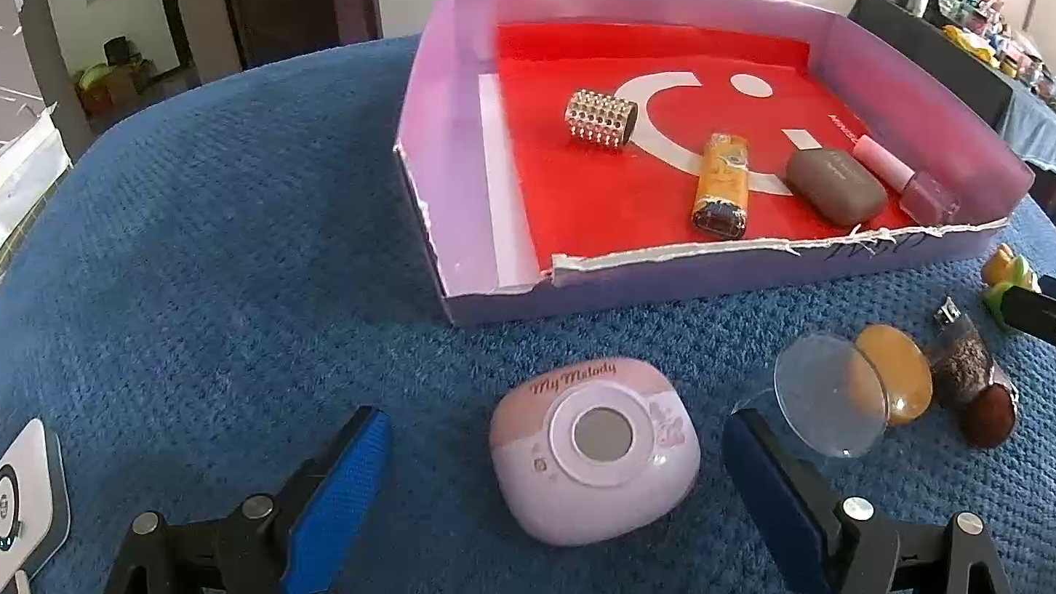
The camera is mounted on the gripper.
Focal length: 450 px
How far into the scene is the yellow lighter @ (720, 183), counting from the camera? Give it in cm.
Around 17.8 cm
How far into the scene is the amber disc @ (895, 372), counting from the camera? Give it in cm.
Around 11.8 cm
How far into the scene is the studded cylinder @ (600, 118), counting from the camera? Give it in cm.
Around 20.0 cm
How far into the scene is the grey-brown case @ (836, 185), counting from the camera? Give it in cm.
Around 18.2 cm
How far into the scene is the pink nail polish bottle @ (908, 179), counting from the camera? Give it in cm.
Around 19.7 cm
